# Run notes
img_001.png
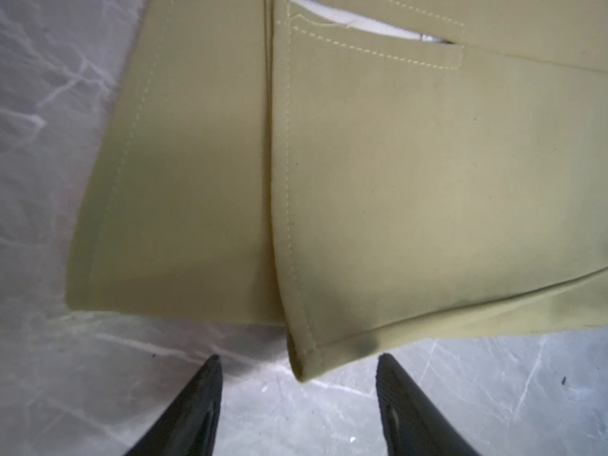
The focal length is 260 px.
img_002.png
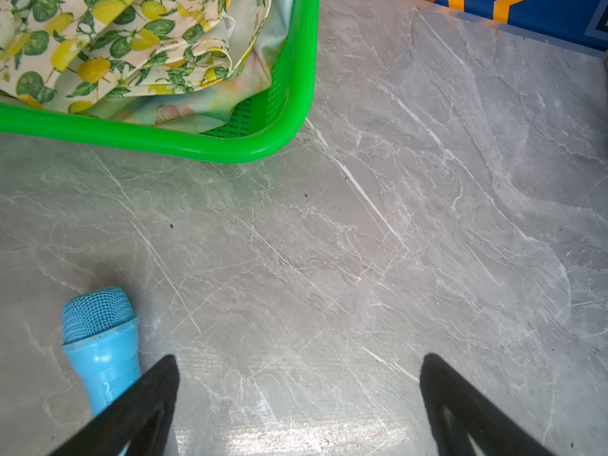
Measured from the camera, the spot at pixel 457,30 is 0.365 m away.
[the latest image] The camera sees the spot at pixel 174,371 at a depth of 0.091 m.
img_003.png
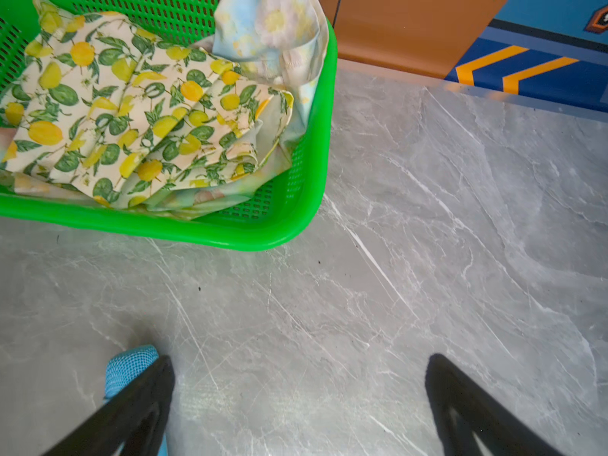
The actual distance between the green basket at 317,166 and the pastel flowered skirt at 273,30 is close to 0.165 m.
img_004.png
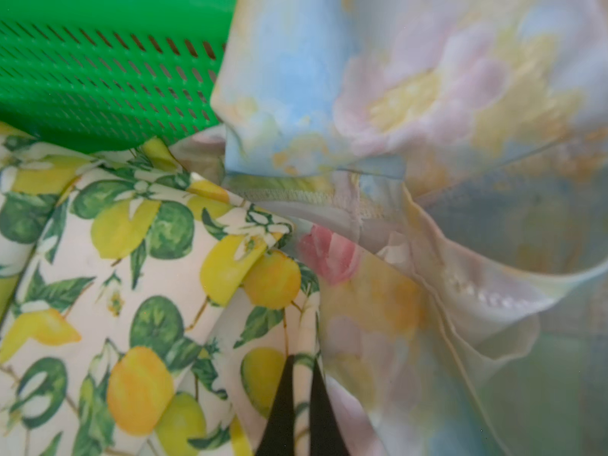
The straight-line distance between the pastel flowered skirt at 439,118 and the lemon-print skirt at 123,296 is 0.116 m.
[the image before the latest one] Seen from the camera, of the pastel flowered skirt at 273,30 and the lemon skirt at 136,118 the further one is the pastel flowered skirt.
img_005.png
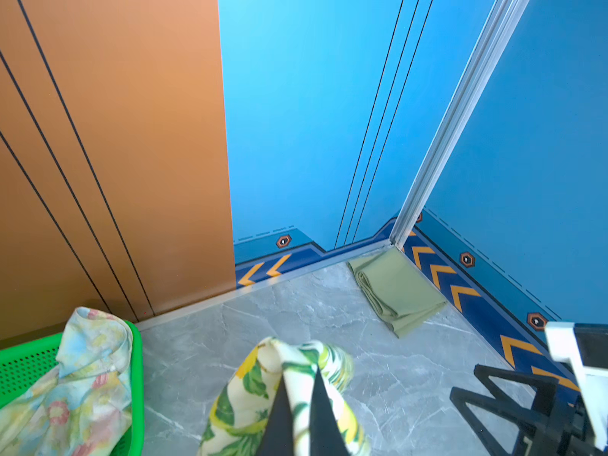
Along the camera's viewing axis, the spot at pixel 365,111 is 0.550 m out.
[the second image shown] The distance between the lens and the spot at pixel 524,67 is 0.383 m.
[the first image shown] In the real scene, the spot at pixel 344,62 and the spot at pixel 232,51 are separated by 0.043 m, point to point.
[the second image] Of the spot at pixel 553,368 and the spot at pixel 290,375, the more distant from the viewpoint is the spot at pixel 553,368.
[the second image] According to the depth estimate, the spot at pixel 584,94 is 0.403 m from the camera.
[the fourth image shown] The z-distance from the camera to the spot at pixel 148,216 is 0.097 m.
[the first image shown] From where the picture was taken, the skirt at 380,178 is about 0.109 m away.
